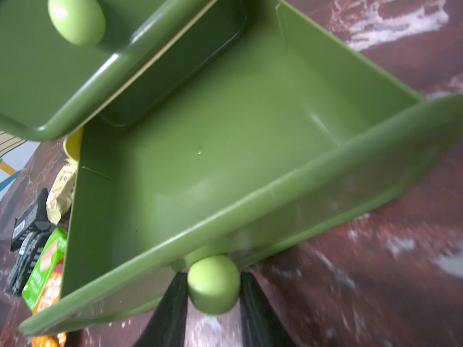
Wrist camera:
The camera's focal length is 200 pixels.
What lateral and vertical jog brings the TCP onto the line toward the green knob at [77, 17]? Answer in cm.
Left: 6.7cm, then up: 10.8cm.
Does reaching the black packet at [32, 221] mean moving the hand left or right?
Left.
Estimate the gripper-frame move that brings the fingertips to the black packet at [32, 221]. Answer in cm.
Left: 25.8cm, then down: 9.6cm, then forward: 15.4cm.
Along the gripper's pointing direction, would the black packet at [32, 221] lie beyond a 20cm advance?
No.
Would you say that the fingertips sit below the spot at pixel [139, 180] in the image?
Yes.
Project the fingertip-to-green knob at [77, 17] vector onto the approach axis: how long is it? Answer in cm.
5.3cm.
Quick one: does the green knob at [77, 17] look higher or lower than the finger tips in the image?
Higher.
